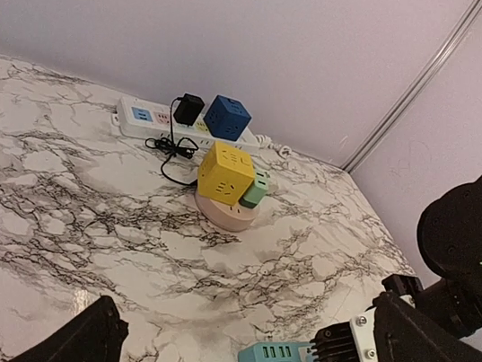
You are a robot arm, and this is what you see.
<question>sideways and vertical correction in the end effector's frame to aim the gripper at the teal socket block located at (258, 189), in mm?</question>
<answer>right 17 millimetres and down 135 millimetres</answer>
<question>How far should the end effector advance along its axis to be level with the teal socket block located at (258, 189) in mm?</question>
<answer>312 millimetres</answer>
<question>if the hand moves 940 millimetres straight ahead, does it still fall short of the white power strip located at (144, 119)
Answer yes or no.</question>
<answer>no</answer>
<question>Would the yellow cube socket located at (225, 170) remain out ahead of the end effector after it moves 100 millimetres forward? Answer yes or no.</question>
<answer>yes</answer>
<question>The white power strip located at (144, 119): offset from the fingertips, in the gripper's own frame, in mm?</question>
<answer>left 165 millimetres, down 53 millimetres and forward 392 millimetres</answer>
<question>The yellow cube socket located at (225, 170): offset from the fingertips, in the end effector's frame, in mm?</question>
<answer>left 26 millimetres, down 92 millimetres and forward 291 millimetres</answer>
